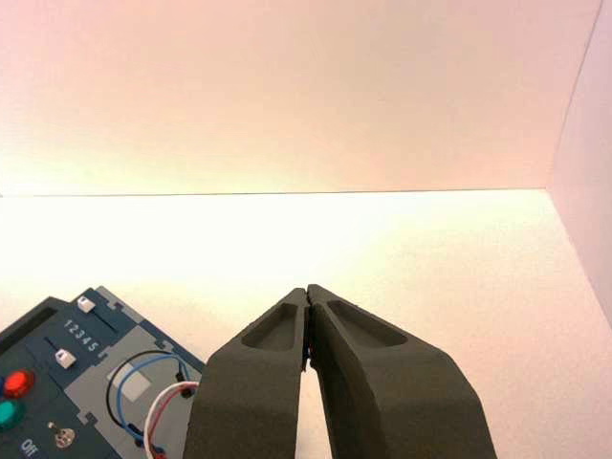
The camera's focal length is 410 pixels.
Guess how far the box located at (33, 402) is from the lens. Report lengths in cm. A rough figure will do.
~40 centimetres.
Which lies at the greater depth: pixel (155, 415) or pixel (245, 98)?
Pixel (245, 98).
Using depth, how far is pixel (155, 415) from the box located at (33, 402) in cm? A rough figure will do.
~14 centimetres.
